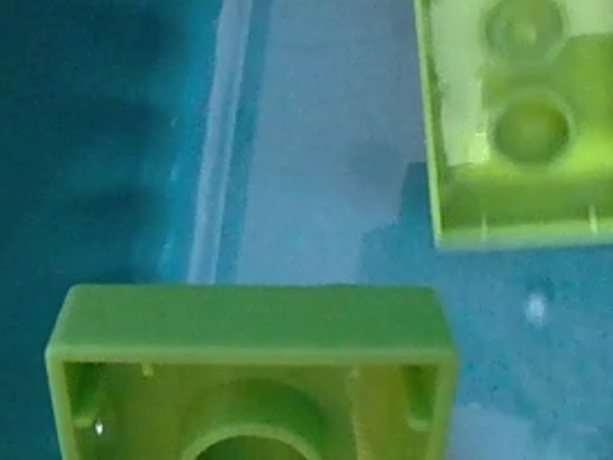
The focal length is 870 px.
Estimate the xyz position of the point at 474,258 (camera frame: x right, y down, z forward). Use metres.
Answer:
(0.029, 0.005, 0.155)

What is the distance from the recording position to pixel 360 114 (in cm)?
15.6

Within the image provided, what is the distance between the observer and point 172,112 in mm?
161

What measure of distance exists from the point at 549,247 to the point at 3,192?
3.54 inches

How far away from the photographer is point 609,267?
149 millimetres

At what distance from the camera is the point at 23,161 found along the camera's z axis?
126mm

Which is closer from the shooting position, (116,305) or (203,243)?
(116,305)

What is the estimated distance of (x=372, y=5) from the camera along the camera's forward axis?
0.153 meters

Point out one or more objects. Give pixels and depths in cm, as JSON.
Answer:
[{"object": "oblong light green brick", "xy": [254, 441], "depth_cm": 8.0}]

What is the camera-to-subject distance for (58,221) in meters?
0.137

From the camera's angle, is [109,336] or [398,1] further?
[398,1]

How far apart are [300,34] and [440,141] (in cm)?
3.5

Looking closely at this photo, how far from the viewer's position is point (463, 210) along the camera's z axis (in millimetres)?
142

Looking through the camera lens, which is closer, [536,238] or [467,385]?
[536,238]

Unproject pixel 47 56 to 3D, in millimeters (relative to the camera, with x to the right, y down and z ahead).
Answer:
(-39, -26, 127)

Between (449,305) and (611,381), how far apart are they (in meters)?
0.030

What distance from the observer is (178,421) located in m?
0.079

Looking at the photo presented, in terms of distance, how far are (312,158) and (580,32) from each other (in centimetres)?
5.1
